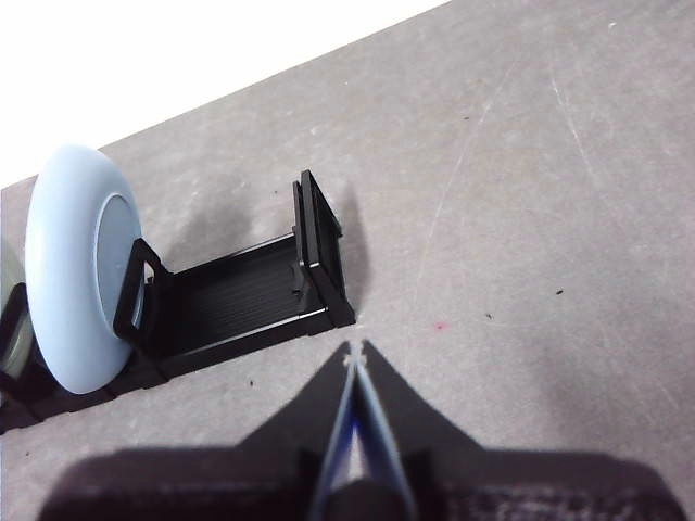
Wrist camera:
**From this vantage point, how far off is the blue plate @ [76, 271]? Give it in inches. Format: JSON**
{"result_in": 13}

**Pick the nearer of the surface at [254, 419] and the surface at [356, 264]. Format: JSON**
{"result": "surface at [254, 419]"}

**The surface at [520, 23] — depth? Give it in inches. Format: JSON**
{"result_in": 24}

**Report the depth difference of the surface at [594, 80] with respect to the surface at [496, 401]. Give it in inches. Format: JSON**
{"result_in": 7}

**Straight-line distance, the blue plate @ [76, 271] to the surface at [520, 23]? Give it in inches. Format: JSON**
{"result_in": 22}

